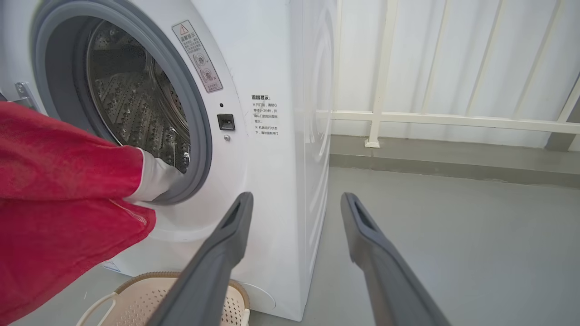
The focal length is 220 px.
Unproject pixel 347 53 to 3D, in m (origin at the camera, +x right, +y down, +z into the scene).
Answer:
(0.300, -0.649, 1.117)

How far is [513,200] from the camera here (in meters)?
0.876

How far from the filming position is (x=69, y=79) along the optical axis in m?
0.395

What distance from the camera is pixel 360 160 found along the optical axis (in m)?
1.148

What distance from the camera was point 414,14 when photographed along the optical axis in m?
0.972

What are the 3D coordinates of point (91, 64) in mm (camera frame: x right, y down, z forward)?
(-395, -235, 430)

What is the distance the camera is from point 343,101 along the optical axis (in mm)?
1239

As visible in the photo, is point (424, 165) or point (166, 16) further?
point (424, 165)

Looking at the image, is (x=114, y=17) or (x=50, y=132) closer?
(x=50, y=132)

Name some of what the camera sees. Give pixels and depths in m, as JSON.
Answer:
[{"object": "pale wall", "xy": [426, 54], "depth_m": 1.034}, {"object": "low grey kerb", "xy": [453, 159], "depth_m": 1.046}, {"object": "white railing", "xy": [453, 118], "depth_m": 1.054}]

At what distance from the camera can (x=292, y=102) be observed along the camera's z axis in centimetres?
25.3

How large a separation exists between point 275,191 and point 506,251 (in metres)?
0.818

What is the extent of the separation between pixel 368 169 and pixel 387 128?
0.325m

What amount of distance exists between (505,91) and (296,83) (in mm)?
1274

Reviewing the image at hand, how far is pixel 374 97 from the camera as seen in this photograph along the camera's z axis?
1.178 m

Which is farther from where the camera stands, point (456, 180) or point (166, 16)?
point (456, 180)

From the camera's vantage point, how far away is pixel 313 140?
1.311ft

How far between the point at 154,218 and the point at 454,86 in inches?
53.06
